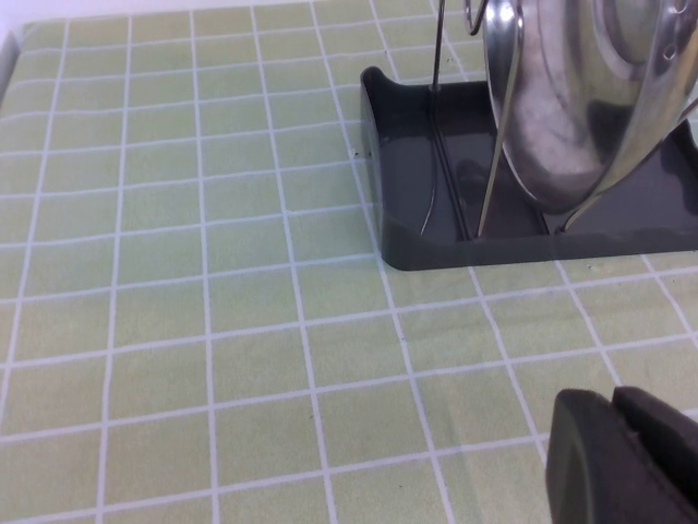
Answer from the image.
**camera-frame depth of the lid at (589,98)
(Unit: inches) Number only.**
12

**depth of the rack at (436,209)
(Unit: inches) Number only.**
17

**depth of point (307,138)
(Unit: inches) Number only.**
19

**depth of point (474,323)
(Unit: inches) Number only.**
14

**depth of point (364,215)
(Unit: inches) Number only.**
16

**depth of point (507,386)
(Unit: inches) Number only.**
13

